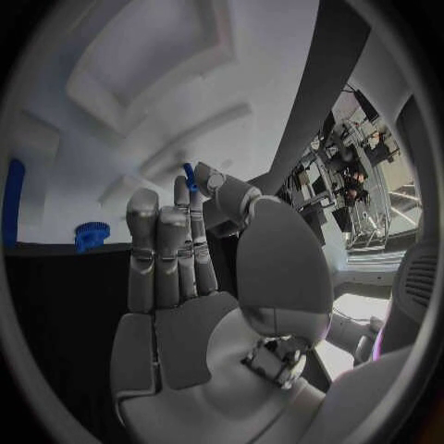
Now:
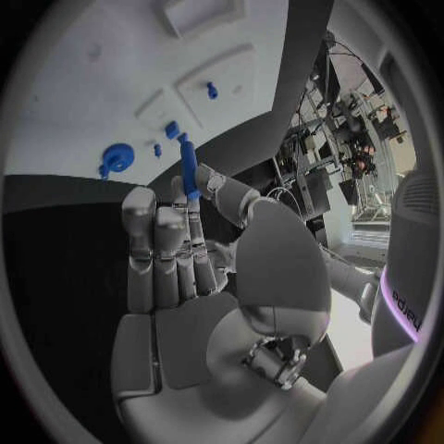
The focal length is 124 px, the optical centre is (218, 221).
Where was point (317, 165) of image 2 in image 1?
[312, 201]
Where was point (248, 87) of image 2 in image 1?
[243, 156]
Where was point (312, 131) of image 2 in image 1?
[306, 167]
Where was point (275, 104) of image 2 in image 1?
[274, 163]
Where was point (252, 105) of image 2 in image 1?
[247, 171]
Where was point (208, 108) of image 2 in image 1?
hidden
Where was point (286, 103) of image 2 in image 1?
[286, 162]
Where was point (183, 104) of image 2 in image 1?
[158, 184]
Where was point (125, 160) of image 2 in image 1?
[100, 236]
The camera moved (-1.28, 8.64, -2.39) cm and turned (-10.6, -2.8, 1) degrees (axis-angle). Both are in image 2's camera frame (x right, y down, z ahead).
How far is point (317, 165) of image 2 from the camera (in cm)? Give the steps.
Match in image 1: (312, 201)
Lens distortion: too large to triangulate
Estimated depth: about 94.6 cm
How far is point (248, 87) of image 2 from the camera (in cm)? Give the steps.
Match in image 1: (243, 156)
Lens distortion: too large to triangulate
Estimated depth: about 15.9 cm
